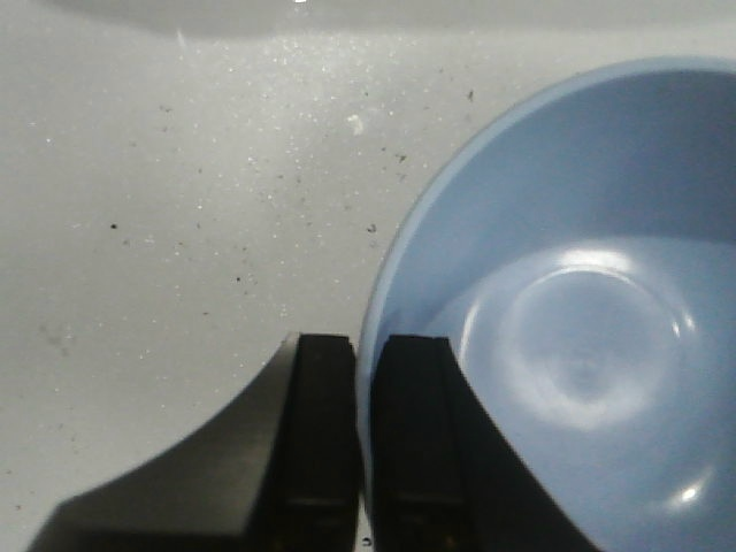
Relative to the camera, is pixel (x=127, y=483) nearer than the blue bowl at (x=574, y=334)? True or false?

True

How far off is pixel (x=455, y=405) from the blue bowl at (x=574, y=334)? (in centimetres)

Around 8.4 cm

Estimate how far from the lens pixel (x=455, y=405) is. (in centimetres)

Around 9.2 cm

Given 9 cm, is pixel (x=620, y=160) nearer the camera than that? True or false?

False

